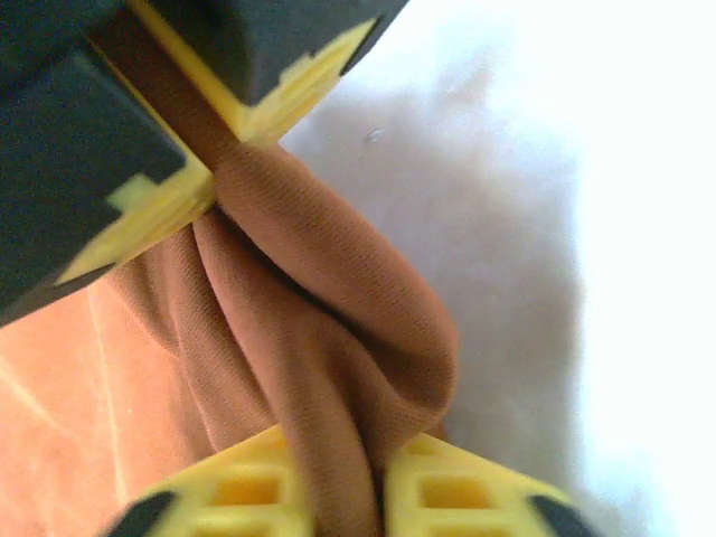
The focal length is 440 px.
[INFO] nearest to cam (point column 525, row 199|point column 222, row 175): point column 222, row 175
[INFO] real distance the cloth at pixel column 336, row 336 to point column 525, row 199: 59 mm
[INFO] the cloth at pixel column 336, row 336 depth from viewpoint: 83 mm
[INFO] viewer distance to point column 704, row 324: 85 mm
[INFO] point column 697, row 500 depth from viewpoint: 84 mm
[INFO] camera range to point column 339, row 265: 78 mm
